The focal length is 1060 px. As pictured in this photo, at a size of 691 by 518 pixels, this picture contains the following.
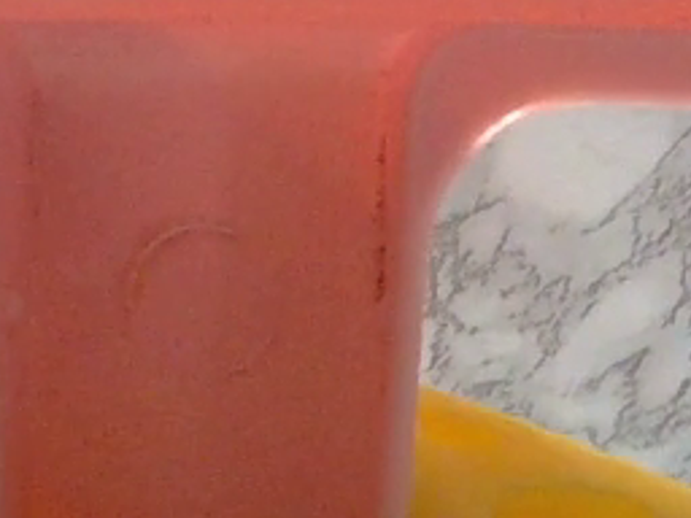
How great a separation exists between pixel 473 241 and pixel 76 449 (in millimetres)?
93

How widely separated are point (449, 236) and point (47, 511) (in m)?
0.091

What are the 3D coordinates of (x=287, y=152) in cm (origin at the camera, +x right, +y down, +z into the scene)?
(-0.3, -0.6, 6.3)

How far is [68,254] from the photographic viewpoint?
6.3cm

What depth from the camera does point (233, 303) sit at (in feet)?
0.214

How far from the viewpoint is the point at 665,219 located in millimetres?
153

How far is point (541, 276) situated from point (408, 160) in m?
0.098

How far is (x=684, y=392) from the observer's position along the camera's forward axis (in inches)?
6.80

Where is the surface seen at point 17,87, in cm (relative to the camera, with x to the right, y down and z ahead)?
(-1.9, -1.0, 5.9)

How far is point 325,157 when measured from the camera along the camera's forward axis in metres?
0.063

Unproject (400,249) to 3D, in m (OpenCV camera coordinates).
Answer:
(0.003, -0.001, 0.064)

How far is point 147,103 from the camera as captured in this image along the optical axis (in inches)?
2.39

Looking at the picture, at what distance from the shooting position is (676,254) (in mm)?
157

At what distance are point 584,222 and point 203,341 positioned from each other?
9.6cm

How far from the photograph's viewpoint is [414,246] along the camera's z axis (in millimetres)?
64

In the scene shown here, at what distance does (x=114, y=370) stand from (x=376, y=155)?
0.069 ft

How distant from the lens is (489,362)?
0.165 m
